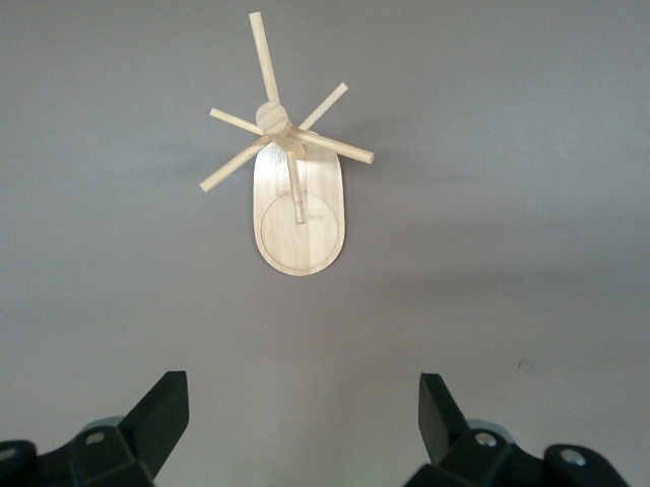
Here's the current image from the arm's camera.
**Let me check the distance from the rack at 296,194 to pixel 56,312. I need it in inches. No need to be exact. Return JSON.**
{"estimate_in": 19}

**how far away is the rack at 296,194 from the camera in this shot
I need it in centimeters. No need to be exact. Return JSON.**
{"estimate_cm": 43}

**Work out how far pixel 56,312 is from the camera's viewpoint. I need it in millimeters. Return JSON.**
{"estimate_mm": 626}

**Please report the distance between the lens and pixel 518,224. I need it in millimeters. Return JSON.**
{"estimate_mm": 613}

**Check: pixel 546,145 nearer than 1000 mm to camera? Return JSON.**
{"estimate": true}

